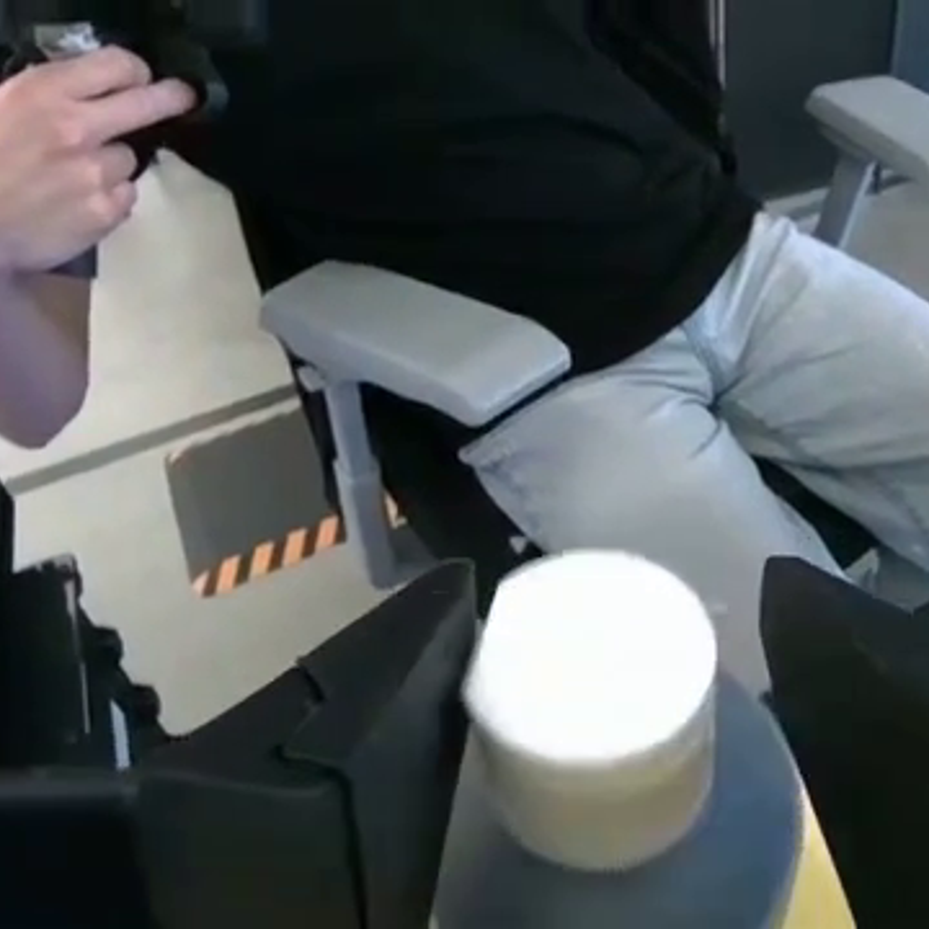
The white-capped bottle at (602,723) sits 3.1 cm from the gripper's fingertips.
